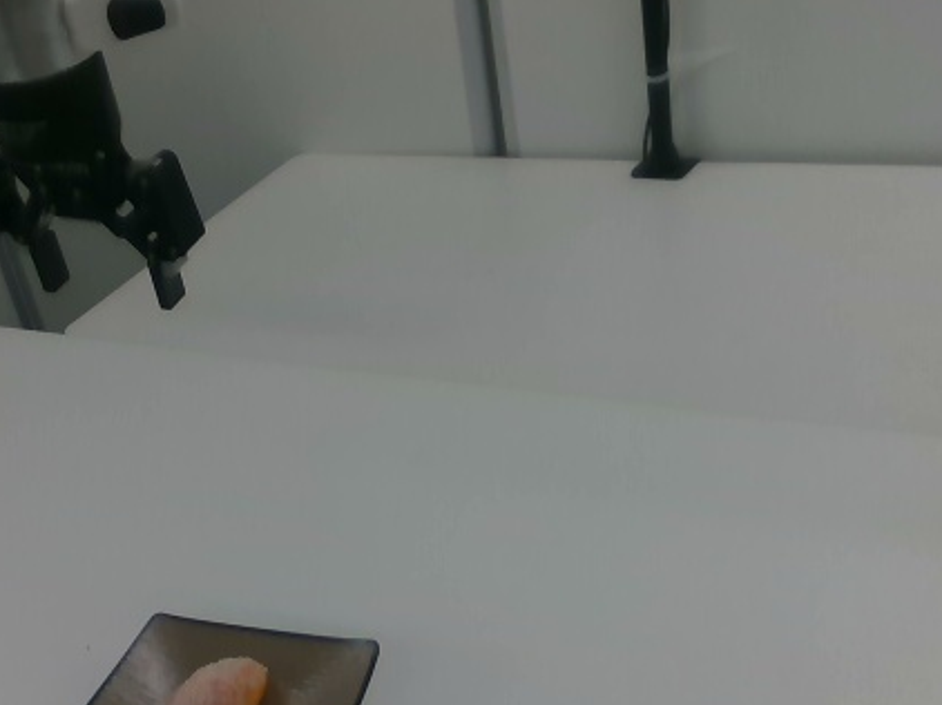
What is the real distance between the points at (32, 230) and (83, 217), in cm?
4.7
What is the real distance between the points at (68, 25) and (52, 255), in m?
0.190
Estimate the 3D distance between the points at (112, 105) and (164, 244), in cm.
8.8
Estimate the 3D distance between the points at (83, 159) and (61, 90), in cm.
5.3
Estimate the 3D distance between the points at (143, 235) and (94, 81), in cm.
9.8
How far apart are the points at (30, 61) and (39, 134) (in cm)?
4.8
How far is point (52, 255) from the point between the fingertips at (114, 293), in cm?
5.0
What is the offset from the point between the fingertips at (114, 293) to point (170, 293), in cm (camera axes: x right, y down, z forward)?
4.2, 0.4, -3.2
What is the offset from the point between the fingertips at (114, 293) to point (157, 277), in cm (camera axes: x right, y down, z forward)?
3.5, -0.5, -4.2
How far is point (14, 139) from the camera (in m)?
0.787
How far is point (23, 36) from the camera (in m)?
0.736
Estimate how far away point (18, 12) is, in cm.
72.8
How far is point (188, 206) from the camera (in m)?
0.828
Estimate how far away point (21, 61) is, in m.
0.745
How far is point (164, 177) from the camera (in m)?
0.806
